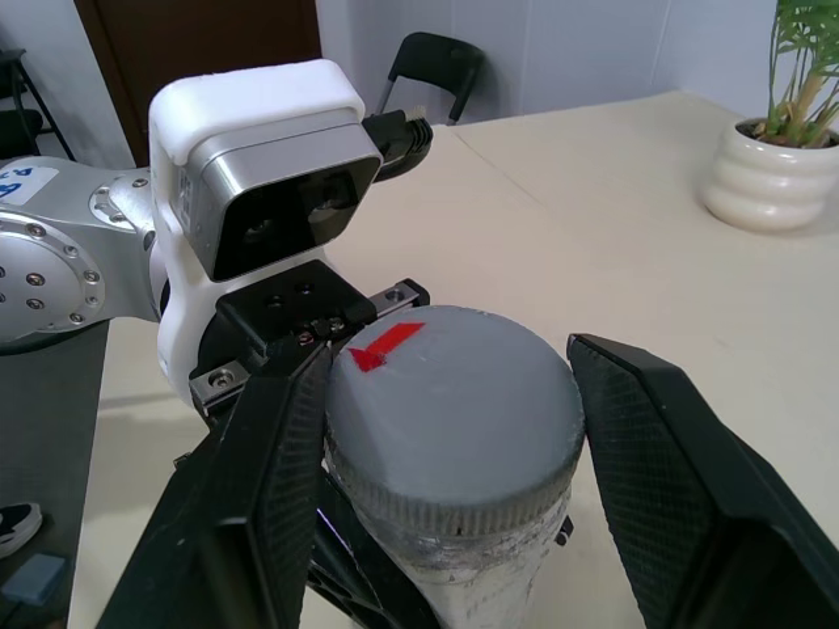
- Give me the depth of the grey lid.
- 8.4 centimetres
- width of the grey lid?
- 4.4 centimetres
